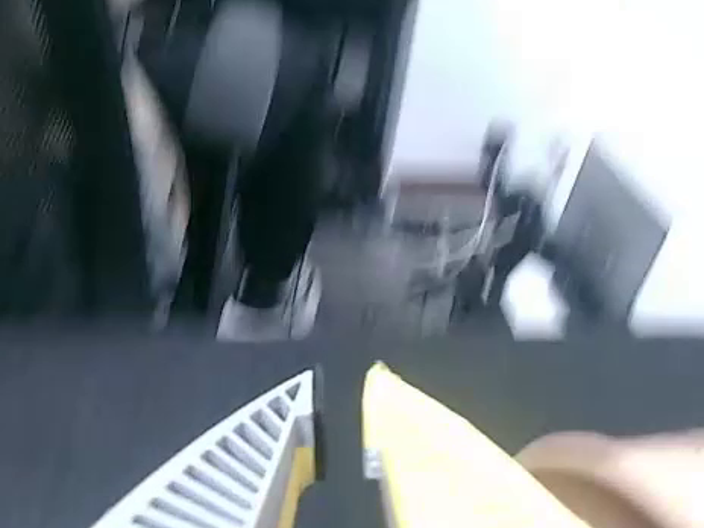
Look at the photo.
Q: Taking depth into account, what's the distance between point x=47, y=421 and point x=337, y=492?
A: It's about 8.7 centimeters.
Q: Guess how far point x=46, y=451 is from the lens.
A: Around 19.5 centimeters.
Q: Identify the one closer to the camera: point x=566, y=384 or point x=472, y=484.
A: Point x=472, y=484 is in front.
